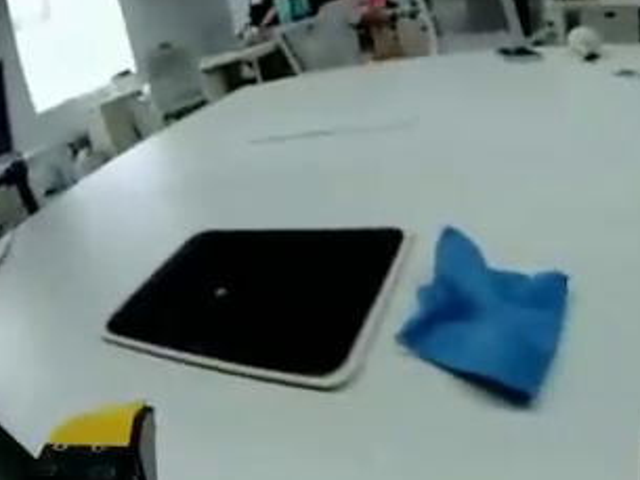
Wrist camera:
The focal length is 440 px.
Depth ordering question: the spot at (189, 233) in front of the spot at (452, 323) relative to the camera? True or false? false
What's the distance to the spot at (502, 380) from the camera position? Approximately 0.194 meters.
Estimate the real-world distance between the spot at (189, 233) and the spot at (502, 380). approx 0.376 meters
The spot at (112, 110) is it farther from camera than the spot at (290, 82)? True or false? true
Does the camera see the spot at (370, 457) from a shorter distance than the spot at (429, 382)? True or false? true
